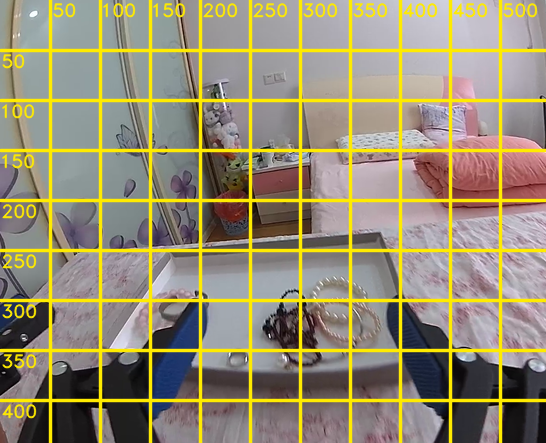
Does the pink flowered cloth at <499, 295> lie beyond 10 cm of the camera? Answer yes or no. Yes
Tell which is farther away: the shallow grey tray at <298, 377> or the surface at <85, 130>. surface at <85, 130>
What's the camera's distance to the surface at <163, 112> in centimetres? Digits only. 166.2
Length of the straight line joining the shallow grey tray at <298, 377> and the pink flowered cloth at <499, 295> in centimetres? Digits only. 24.5
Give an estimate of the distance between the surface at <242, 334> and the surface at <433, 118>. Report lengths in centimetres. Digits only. 212.4
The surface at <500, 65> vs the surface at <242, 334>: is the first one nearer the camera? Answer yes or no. No
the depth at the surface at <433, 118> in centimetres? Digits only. 173.3
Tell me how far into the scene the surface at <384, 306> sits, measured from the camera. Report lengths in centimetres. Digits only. 27.1
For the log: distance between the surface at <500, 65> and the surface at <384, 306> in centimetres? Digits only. 274.9
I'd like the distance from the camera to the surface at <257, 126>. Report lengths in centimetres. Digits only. 218.8
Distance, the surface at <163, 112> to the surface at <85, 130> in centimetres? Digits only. 73.6
